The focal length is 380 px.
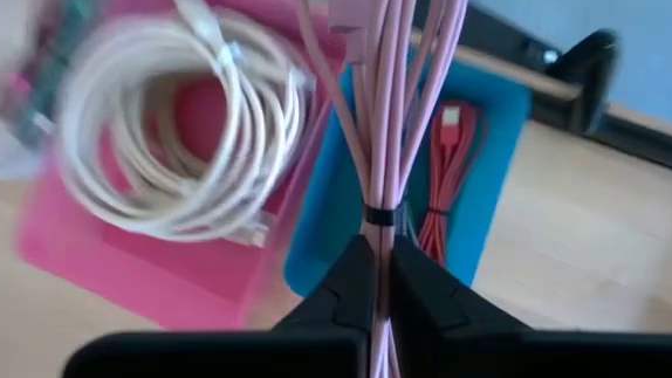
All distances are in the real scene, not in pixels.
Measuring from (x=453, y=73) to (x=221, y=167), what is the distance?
0.572 feet

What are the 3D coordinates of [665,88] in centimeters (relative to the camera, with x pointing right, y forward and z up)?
(27.9, 31.3, 8.5)

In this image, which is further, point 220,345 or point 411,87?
point 411,87

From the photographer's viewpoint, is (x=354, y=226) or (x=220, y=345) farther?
(x=354, y=226)

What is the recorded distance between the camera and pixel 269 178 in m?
0.258

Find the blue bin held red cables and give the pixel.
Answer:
(447,171)

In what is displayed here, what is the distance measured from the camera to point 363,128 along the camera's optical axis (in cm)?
10.1

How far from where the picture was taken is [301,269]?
29.6cm

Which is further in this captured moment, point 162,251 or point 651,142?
point 162,251

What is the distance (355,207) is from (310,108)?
94mm

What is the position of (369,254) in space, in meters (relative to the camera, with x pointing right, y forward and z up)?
(0.008, 0.091, -0.016)

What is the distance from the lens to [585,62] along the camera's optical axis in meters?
0.285

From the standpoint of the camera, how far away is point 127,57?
26.5 cm

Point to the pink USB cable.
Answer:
(375, 84)

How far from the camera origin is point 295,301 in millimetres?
338

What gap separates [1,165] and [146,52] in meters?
0.235

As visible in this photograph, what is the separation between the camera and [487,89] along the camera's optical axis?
26.7cm

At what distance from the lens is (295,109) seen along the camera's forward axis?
26.6 cm

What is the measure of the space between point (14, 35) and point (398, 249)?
0.457 metres
